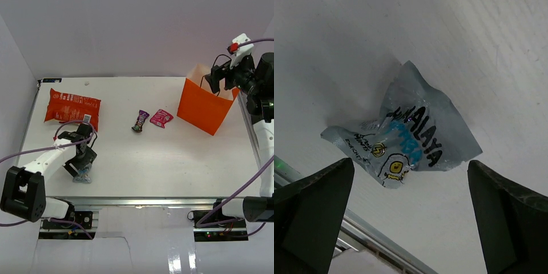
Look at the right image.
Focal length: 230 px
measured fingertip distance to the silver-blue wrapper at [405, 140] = 1.0 in.
